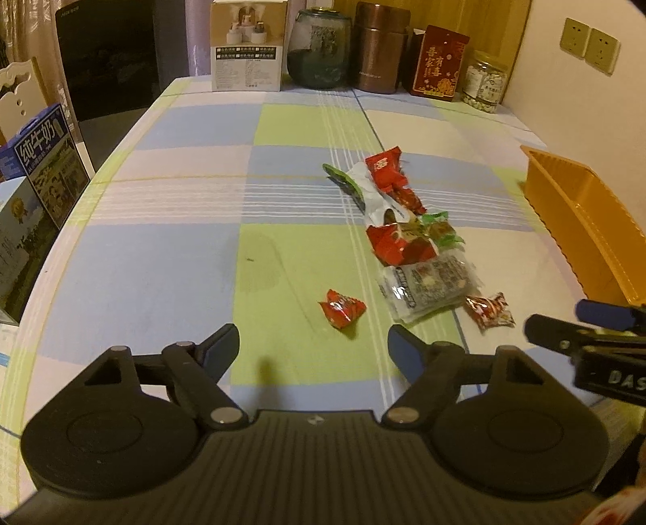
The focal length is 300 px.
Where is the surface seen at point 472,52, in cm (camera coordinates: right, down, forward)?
(39.4, -50.4, 54.4)

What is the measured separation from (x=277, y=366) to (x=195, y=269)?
0.106 meters

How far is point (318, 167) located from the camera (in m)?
0.346

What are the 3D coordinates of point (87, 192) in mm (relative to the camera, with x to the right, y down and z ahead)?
(-280, -78, 288)

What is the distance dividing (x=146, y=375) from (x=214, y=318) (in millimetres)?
124

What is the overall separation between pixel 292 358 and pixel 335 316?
4.1cm

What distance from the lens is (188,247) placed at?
0.816 ft

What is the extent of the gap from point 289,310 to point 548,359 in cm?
23.5

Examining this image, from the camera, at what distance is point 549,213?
301 millimetres

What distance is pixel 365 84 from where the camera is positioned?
1.768 feet

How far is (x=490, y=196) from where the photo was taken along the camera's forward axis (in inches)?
13.58

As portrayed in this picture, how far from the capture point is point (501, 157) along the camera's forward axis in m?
0.428

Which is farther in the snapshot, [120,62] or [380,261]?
[120,62]

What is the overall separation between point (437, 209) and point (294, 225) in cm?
16.1

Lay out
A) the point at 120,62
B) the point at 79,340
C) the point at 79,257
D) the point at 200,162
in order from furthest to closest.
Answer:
the point at 120,62 > the point at 200,162 > the point at 79,257 > the point at 79,340

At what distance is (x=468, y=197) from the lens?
13.25 inches

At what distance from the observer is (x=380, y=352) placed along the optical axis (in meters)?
0.203

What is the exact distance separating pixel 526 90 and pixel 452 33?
29.0cm

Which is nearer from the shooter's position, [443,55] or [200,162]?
[200,162]

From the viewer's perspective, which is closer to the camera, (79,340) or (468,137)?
(79,340)

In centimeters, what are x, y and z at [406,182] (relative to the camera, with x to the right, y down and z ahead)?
(9.6, -7.6, 29.9)

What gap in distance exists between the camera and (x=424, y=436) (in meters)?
0.053

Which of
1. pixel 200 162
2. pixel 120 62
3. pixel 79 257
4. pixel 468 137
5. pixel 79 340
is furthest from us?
pixel 120 62
